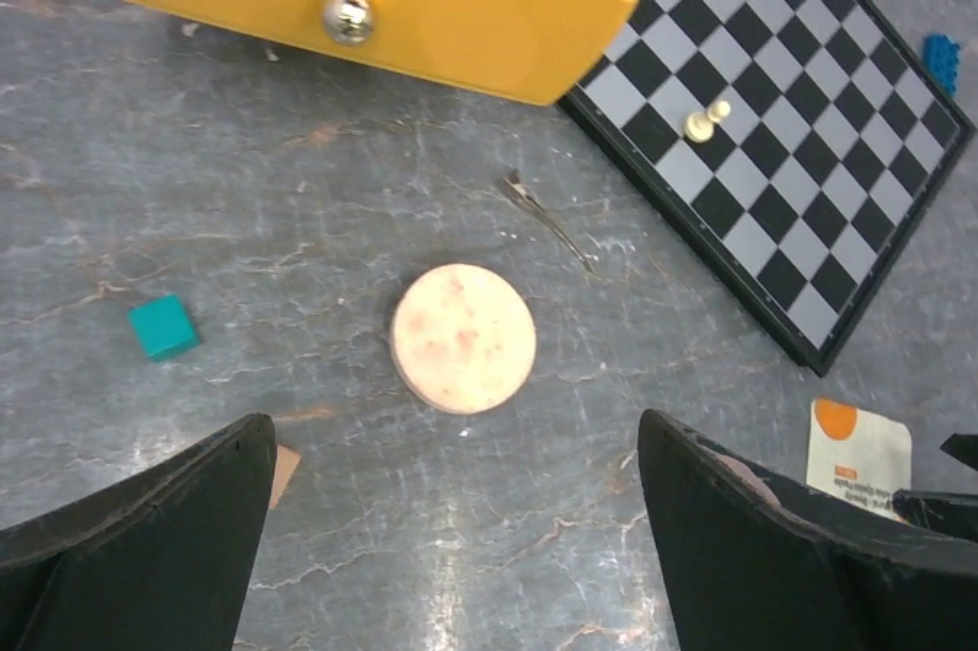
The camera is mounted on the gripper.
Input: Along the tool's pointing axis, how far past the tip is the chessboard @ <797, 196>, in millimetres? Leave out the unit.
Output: 303
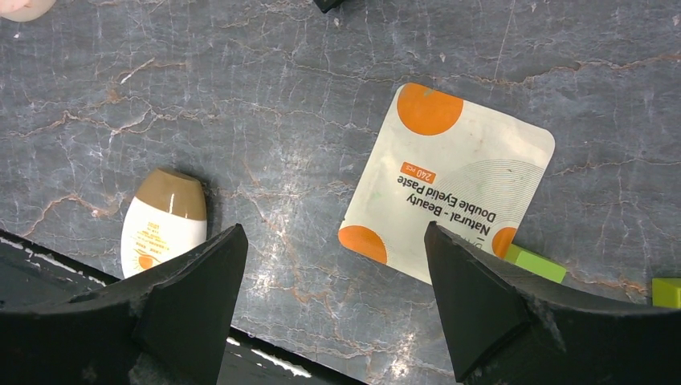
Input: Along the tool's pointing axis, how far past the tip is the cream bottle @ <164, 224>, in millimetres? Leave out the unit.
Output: 48
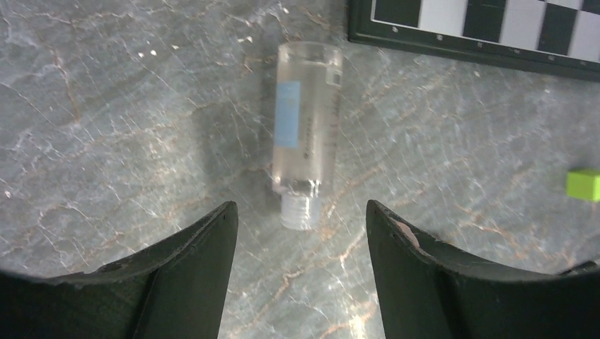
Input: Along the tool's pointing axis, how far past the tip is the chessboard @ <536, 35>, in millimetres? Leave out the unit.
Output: 150
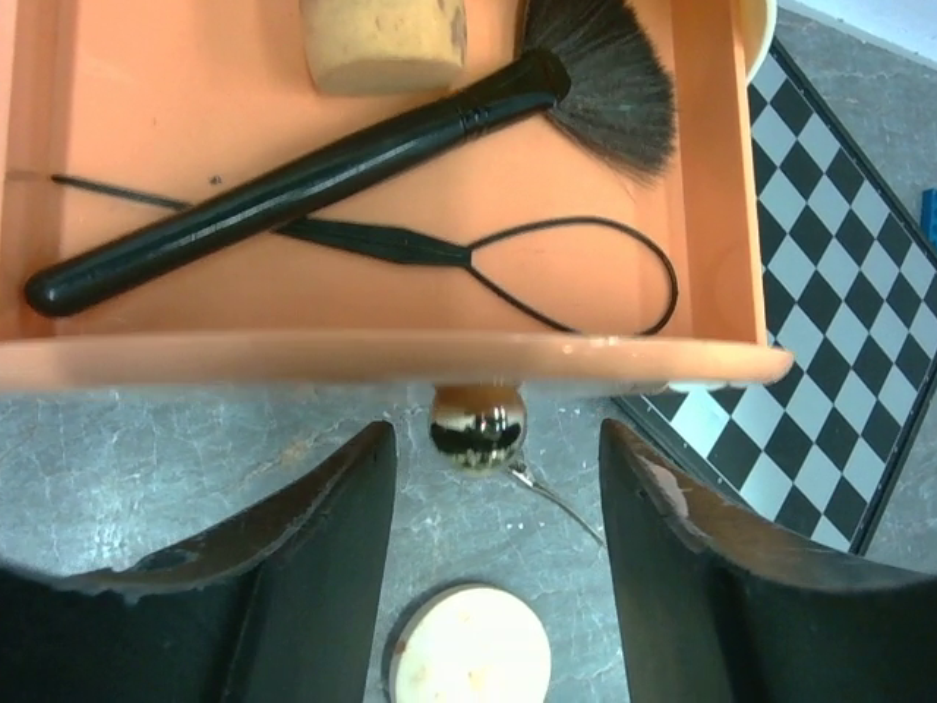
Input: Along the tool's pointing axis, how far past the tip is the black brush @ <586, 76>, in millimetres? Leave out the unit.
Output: 109
